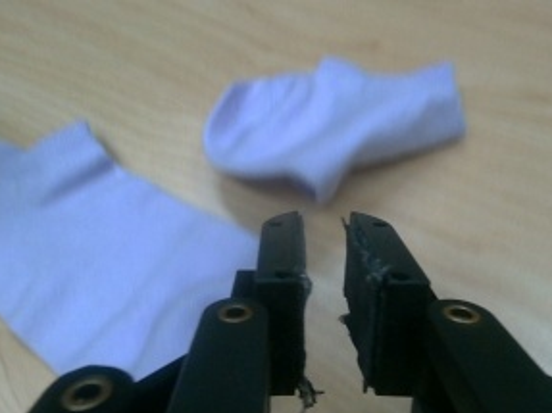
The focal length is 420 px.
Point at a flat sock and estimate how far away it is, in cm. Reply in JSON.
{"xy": [87, 250], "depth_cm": 17.8}
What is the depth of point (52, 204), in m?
0.190
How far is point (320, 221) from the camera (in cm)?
18.1
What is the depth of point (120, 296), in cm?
16.6
